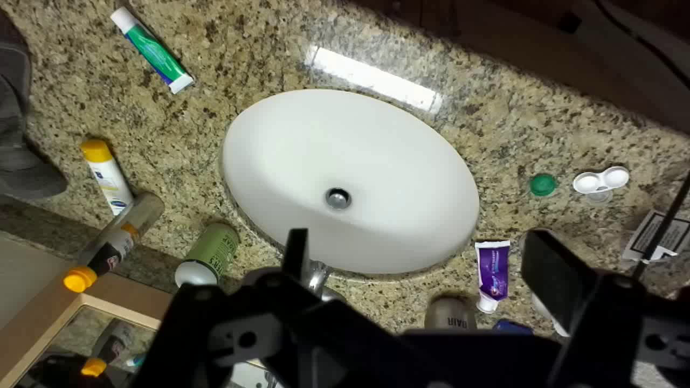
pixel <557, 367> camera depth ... 8 centimeters
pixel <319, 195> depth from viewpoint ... 64 centimeters
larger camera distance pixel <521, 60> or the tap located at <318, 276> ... The tap located at <318, 276>
